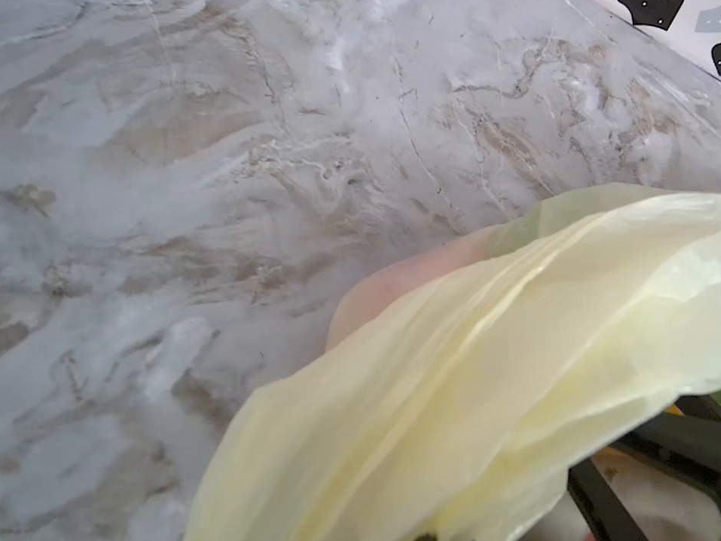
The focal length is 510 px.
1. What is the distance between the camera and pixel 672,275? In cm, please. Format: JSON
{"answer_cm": 8.9}
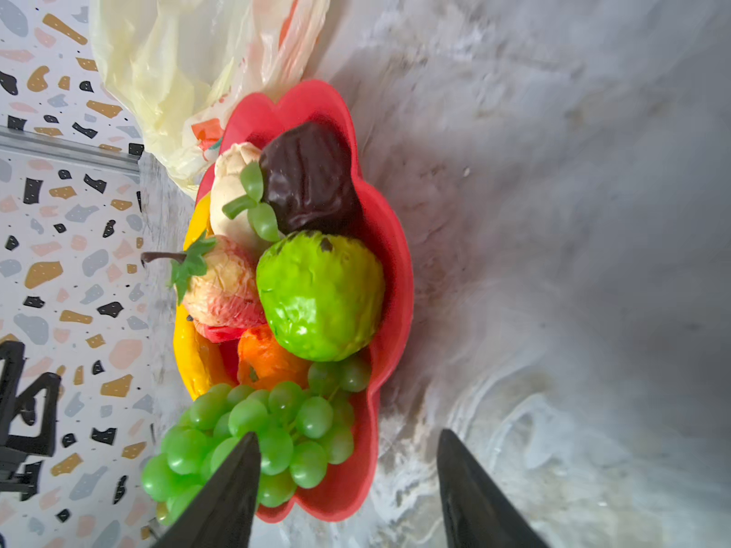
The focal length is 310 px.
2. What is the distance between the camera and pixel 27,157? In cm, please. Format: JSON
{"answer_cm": 58.0}
